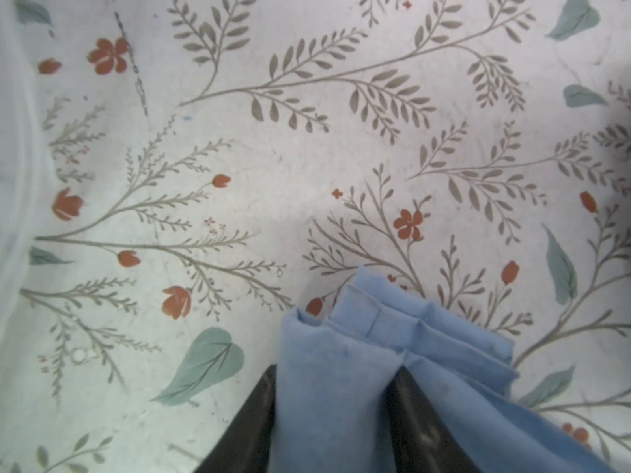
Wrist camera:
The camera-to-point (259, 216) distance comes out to 11.1 centimetres.
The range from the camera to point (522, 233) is 11.0 centimetres.
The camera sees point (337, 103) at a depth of 11.6 centimetres.
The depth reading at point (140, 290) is 10.8 centimetres.
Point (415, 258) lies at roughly 10.9 centimetres from the camera.
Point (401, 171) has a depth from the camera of 11.3 centimetres.
